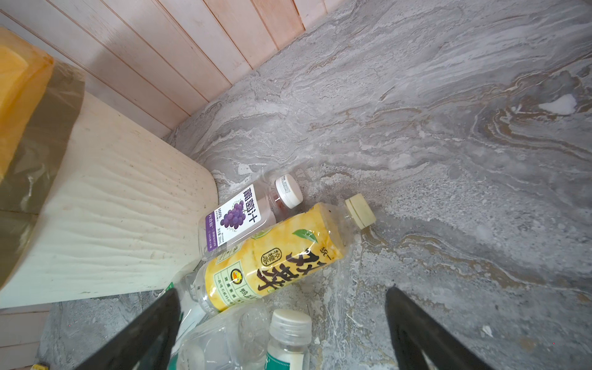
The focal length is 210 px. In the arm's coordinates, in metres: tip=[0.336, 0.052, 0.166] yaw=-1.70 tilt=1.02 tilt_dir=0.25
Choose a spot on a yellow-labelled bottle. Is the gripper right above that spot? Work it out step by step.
Yellow-labelled bottle: pixel (307, 242)
Going straight down, the gripper lands at: (356, 292)
Offset right in the image ≈ -0.026 m
Offset up in the image ≈ 0.041 m
Image right, in the arm's axes = (cos(yaw), sin(yaw)) = (cos(-1.70), sin(-1.70)) = (-0.129, -0.992)
Image up, in the arm's axes = (-sin(yaw), cos(yaw)) = (0.992, -0.129)
Move = offset right × image right + offset up × image up = -0.026 × (-0.129, -0.992) + 0.041 × (0.992, -0.129) = (0.044, 0.021) m
Target = tip + move = (0.336, 0.052) + (0.044, 0.021) = (0.380, 0.073) m
Distance to move = √(0.044² + 0.021²) = 0.049 m
Lined up (within 0.02 m)? 0.049 ≥ 0.02, so no
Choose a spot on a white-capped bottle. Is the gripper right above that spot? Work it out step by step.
White-capped bottle: pixel (262, 204)
Going straight down, the gripper lands at: (356, 292)
Offset right in the image ≈ -0.090 m
Offset up in the image ≈ 0.092 m
Image right, in the arm's axes = (cos(yaw), sin(yaw)) = (cos(-1.70), sin(-1.70)) = (-0.129, -0.992)
Image up, in the arm's axes = (-sin(yaw), cos(yaw)) = (0.992, -0.129)
Move = offset right × image right + offset up × image up = -0.090 × (-0.129, -0.992) + 0.092 × (0.992, -0.129) = (0.103, 0.077) m
Target = tip + move = (0.336, 0.052) + (0.103, 0.077) = (0.439, 0.129) m
Distance to move = √(0.103² + 0.077²) = 0.129 m
Lined up (within 0.02 m)? 0.129 ≥ 0.02, so no
